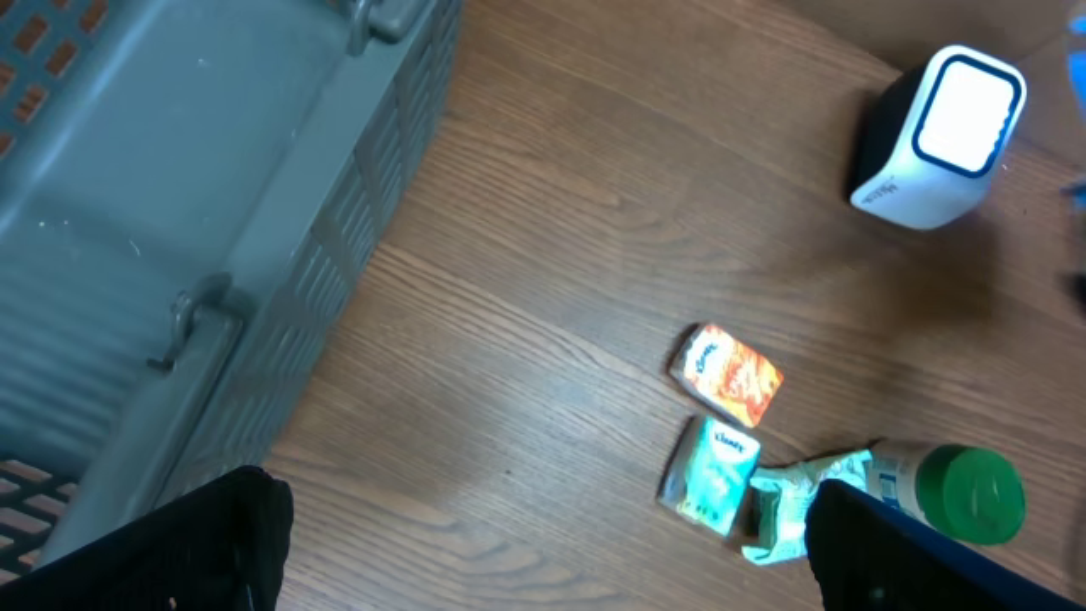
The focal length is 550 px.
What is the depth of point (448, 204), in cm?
43.7
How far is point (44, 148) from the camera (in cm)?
36.5
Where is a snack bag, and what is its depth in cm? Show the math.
Location: (725, 374)
Edge pixels: (683, 345), (768, 402)
Size in pixels = sqrt((768 - 683)^2 + (402 - 345)^2) = 102 px
True size ≈ 7.8 cm
Depth = focal length * true size / size in pixels = 550 * 7.8 / 102 = 42.1 cm
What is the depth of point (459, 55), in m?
0.459
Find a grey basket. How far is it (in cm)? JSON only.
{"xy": [221, 121], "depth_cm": 39.4}
